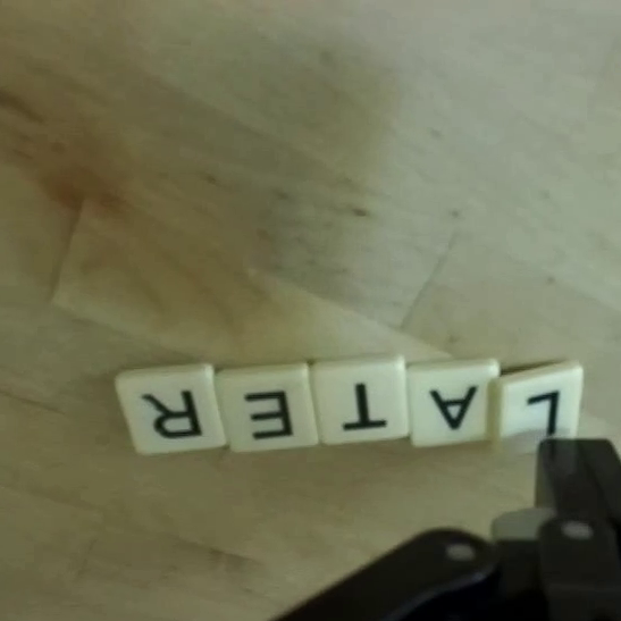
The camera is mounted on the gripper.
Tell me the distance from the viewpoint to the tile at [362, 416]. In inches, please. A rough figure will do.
I'd say 7 in.
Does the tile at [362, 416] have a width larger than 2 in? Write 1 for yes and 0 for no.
0
